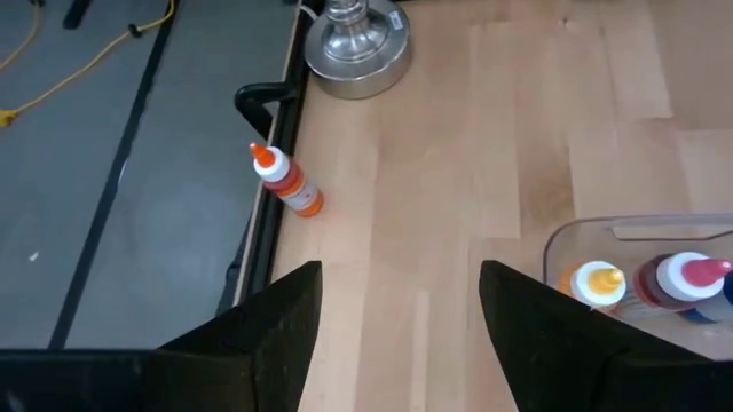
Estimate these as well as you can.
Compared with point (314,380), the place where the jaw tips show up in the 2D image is higher.
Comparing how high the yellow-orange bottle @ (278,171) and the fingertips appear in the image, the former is higher.
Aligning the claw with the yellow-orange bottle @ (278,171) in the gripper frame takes 89 mm to the left and 22 mm down.
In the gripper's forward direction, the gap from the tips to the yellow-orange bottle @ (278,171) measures 212 mm.
